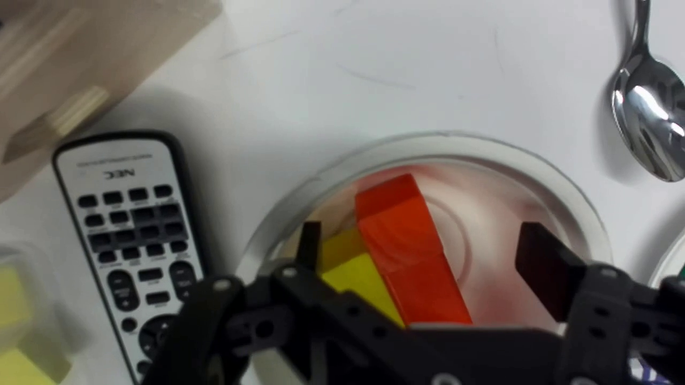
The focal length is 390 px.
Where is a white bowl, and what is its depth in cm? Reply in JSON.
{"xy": [455, 144], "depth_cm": 13.1}
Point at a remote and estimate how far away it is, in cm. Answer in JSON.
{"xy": [129, 214], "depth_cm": 17.0}
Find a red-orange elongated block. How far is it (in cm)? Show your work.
Position in the image: (411, 251)
Edge pixels: (377, 272), (442, 247)
Span in pixels = sqrt((442 - 377)^2 + (272 - 247)^2) = 70 px
Real span ≈ 3.0 cm
Depth = focal length * real span / span in pixels = 390 * 3.0 / 70 = 16.7 cm
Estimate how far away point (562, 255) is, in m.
0.129
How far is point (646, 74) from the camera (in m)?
0.182
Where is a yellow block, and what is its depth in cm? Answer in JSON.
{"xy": [363, 278], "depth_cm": 17.1}
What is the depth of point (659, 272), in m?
0.216
